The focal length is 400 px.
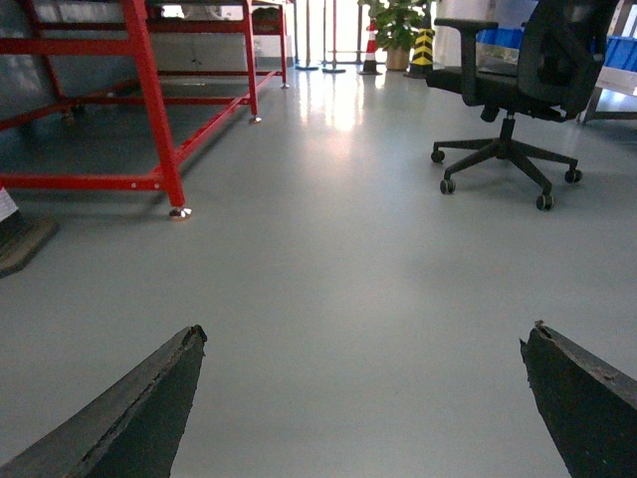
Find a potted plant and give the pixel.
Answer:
[397, 20]

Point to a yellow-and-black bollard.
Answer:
[425, 45]

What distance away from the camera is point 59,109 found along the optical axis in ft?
8.13

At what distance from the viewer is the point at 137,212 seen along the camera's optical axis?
1.48 m

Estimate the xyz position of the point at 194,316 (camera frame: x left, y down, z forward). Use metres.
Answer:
(0.323, 0.170, 0.984)

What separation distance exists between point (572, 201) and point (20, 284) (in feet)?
6.26

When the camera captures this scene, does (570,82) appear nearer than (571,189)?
Yes

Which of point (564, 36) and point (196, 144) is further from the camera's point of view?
point (196, 144)

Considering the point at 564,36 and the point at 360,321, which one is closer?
the point at 360,321

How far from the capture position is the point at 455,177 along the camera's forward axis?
5.893ft

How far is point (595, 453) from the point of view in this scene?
7.6 centimetres

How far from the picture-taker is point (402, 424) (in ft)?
2.41

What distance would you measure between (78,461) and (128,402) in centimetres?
1.3

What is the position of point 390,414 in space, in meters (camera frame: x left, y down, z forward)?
(-0.123, 0.317, 0.754)

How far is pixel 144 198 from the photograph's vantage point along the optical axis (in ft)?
5.20

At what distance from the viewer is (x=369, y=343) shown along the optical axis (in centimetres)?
90.9

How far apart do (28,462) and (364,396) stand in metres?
0.78

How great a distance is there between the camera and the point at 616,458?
0.233 feet

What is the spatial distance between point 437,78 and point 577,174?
755 millimetres
